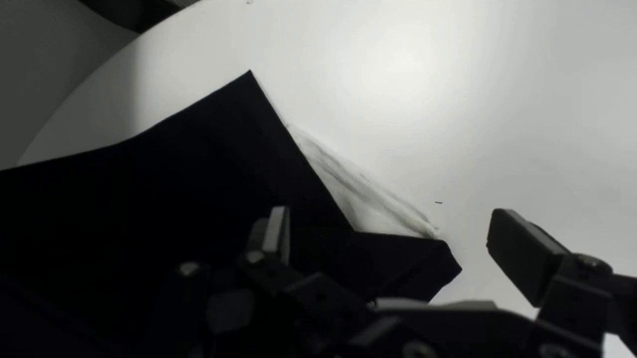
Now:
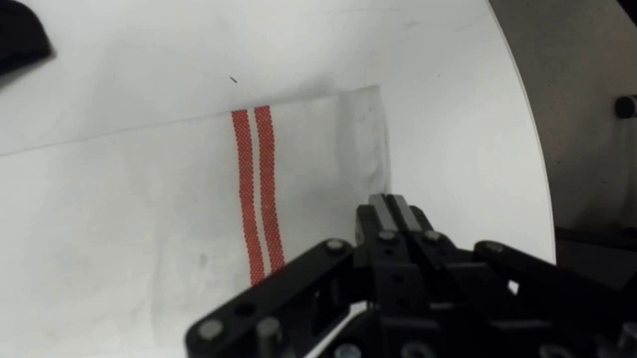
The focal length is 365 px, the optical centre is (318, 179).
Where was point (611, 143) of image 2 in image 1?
out of view
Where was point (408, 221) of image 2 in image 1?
on the gripper
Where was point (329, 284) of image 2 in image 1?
on the gripper
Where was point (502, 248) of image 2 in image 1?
on the gripper
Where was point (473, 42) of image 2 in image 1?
out of view
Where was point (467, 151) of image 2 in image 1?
out of view
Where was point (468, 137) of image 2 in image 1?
out of view
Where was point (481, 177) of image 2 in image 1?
out of view
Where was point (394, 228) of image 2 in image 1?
on the gripper
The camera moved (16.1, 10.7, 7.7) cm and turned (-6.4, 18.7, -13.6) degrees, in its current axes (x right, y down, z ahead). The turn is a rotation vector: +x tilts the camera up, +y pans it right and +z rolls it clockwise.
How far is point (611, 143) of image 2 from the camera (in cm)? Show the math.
Same point in image 1: out of view, so can't triangulate
Depth ≈ 106.9 cm
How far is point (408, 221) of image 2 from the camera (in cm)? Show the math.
Same point in image 1: it moves with the camera, so can't triangulate
Depth ≈ 14.3 cm
